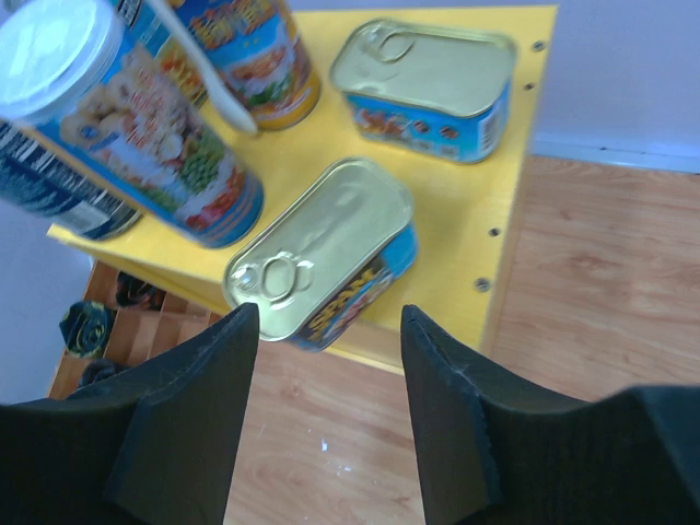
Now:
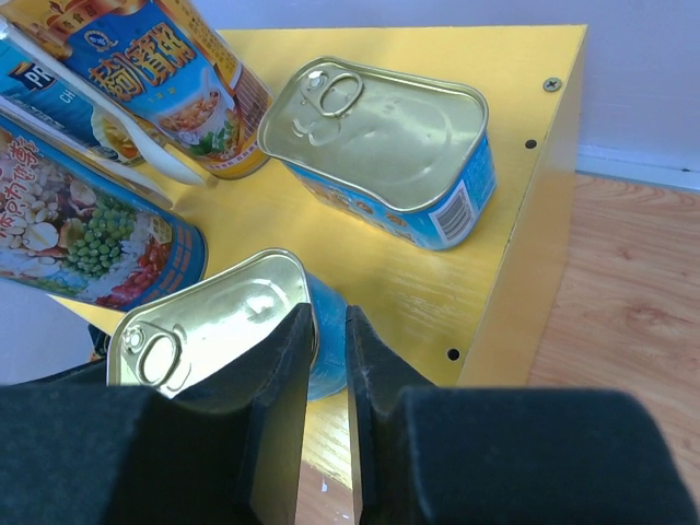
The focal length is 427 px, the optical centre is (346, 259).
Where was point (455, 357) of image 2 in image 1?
[495, 234]
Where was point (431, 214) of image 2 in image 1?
[480, 122]
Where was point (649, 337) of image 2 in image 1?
[590, 280]
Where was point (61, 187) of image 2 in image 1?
[185, 107]
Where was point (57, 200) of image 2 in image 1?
[184, 117]
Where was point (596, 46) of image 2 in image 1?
hidden
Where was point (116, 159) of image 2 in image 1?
hidden
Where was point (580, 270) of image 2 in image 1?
[532, 232]
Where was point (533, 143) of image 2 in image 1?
[531, 86]
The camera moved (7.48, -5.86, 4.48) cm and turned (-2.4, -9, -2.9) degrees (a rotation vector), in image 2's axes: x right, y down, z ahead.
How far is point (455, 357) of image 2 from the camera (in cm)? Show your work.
In image 1: (495, 234)
Lens distortion: small
With the camera's turn undone = (495, 234) rotated by (2.4, 9, 2.9) degrees = (578, 223)
Shift in y = 223 − 357 = -134 px
Pixels from centre = 223 − 259 = -36 px
Depth = (focal length × move down − pixels from centre × move ahead) / shift = (427 × (-5.86) − (-36) × 4.48) / (-134) = (-2502.22 − (-161.28)) / (-134) = -2340.94 / (-134) = 17.5 cm
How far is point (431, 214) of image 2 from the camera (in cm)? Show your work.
In image 1: (480, 122)
Lens distortion: small
With the camera's turn undone = (480, 122) rotated by (2.4, 9, 2.9) degrees = (569, 101)
Shift in x = 569 − 431 = 138 px
Pixels from centre = 569 − 346 = 223 px
Depth = (focal length × move right − pixels from centre × move ahead) / shift = (427 × 7.48 − 223 × 4.48) / 138 = (3193.96 − 999.04) / 138 = 2194.92 / 138 = 15.9 cm
